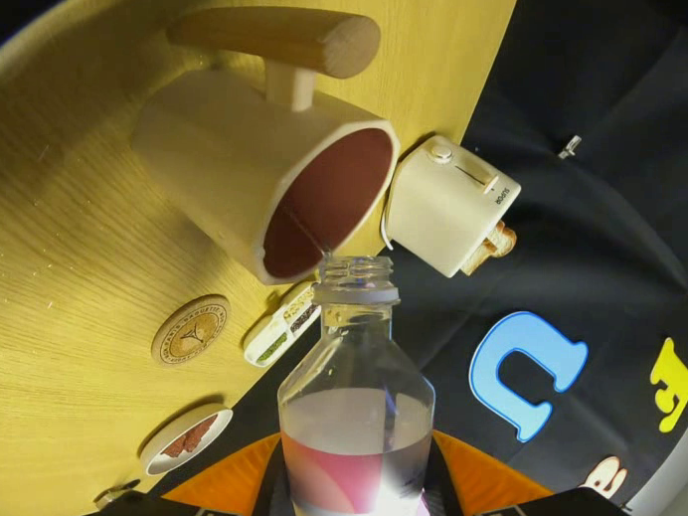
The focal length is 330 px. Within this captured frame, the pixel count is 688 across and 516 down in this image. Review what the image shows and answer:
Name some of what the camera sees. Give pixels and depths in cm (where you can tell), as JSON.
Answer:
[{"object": "bottle", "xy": [357, 426], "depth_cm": 8.8}, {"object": "table", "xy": [17, 257]}, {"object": "cup", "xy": [275, 177], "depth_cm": 7.8}]

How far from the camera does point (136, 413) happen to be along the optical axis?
230 millimetres

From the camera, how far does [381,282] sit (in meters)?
0.11

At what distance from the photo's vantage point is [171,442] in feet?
0.88

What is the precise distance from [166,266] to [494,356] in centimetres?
72.3

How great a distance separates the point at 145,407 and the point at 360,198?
0.29 metres

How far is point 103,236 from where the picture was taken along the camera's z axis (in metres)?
0.14

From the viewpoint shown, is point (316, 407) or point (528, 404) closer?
point (316, 407)

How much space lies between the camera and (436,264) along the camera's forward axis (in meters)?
0.55

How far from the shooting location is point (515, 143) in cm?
93.3

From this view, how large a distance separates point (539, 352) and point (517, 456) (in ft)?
1.03

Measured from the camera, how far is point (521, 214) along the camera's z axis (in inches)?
32.99

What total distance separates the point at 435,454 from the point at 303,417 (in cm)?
5.7

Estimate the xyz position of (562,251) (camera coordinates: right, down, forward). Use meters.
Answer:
(0.623, -0.044, 0.791)

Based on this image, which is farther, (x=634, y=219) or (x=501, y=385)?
(x=634, y=219)

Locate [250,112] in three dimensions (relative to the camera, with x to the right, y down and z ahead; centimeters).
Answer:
(-3.0, -5.3, 9.0)

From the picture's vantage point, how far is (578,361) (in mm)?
659

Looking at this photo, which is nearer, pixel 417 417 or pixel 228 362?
pixel 417 417
